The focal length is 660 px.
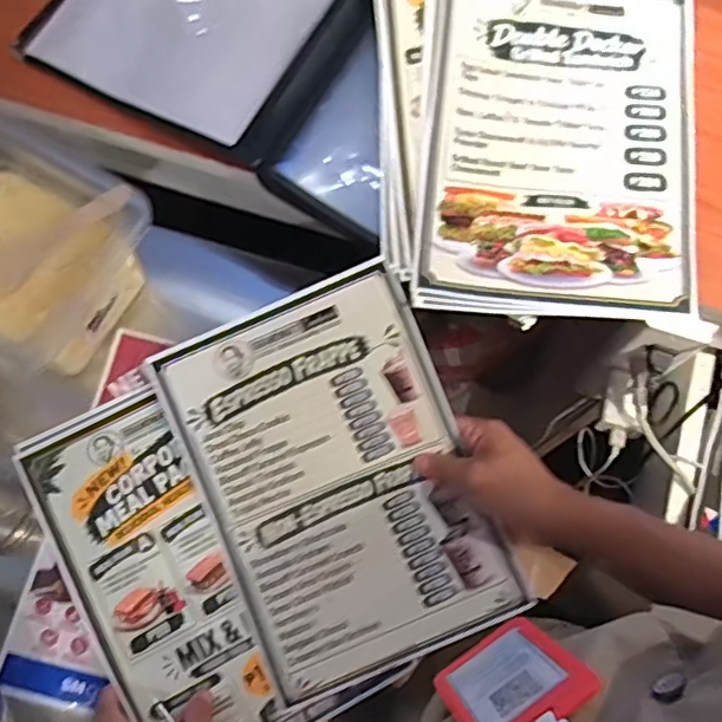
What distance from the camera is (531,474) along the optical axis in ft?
1.53

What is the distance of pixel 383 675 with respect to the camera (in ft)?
1.57

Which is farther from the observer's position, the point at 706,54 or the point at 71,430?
the point at 706,54

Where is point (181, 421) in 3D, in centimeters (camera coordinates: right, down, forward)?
(-14.4, 5.0, 52.7)

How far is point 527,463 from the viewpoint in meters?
0.48

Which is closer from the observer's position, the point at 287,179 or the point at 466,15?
the point at 287,179

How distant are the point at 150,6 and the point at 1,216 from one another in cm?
21.9

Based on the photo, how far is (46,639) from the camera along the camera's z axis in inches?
19.04

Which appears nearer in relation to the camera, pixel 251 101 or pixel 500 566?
pixel 500 566

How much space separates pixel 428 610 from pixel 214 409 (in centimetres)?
23.1

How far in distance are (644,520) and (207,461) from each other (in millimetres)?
328

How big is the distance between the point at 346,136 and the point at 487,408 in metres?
0.85

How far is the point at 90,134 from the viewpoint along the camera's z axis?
562 millimetres

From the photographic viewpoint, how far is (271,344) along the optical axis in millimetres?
527

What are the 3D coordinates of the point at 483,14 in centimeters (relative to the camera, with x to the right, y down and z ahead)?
(10.0, -27.8, 57.2)

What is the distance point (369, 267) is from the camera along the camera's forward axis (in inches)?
19.96

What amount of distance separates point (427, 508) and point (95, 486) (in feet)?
0.88

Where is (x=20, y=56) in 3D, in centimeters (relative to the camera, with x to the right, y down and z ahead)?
(-27.8, -24.5, 57.4)

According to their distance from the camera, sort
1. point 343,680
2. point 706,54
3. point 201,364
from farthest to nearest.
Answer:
point 706,54, point 201,364, point 343,680

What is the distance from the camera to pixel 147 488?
0.52m

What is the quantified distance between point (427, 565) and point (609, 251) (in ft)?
0.91

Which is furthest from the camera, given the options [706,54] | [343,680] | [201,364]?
[706,54]

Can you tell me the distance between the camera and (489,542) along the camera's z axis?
1.622 ft
